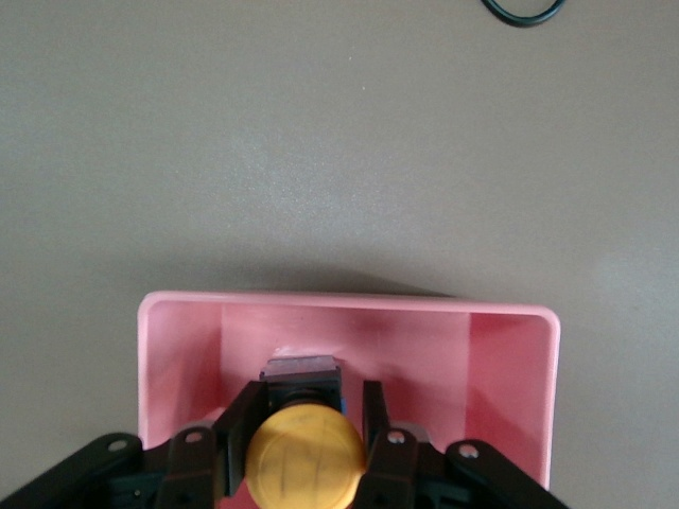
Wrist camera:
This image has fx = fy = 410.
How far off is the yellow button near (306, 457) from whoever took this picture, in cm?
About 12.9 cm.

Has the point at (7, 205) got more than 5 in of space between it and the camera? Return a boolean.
True

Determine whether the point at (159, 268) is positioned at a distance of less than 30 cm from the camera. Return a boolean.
True

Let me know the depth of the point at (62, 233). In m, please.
About 0.209 m.

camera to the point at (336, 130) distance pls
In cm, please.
About 20.8 cm.

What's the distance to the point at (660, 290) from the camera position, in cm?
About 21.4 cm.

